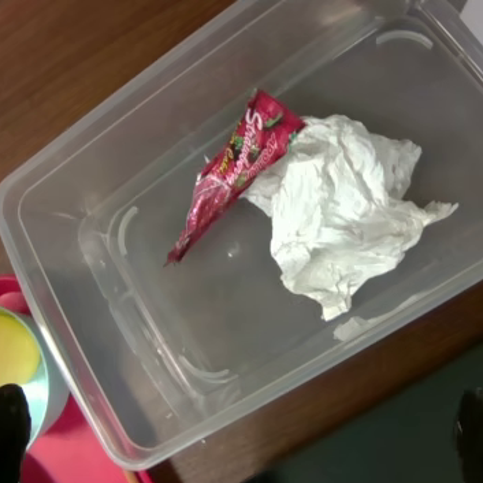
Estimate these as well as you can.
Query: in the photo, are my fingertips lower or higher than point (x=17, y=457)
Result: higher
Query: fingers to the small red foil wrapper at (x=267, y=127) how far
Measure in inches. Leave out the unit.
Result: 9.1
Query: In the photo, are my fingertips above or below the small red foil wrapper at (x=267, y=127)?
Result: below
